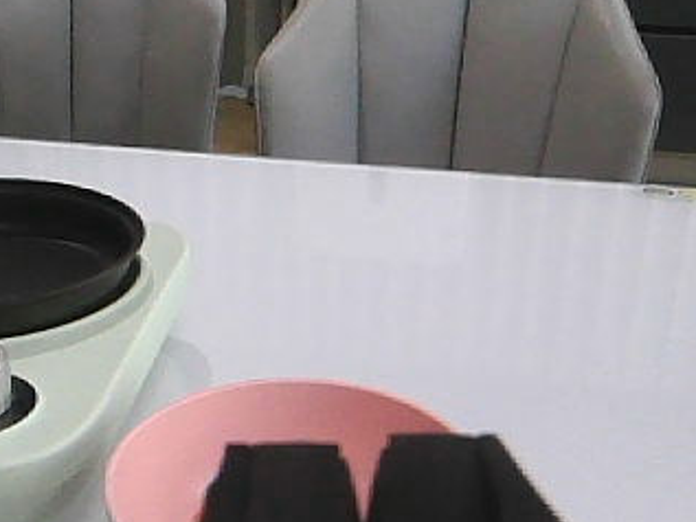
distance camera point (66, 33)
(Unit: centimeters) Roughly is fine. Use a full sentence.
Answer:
The distance from the camera to point (66, 33) is 179 centimeters.
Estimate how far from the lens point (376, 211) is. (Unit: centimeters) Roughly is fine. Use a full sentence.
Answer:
Looking through the camera, point (376, 211) is about 81 centimeters away.
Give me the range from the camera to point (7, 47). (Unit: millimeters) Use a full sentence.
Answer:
The distance from the camera to point (7, 47) is 1756 millimeters.
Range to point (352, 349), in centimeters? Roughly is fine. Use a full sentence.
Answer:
From the lens, point (352, 349) is about 59 centimeters away.
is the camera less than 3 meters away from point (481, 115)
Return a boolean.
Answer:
True
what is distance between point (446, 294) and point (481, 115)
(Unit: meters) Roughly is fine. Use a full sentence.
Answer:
The straight-line distance between point (446, 294) and point (481, 115) is 0.72 meters.
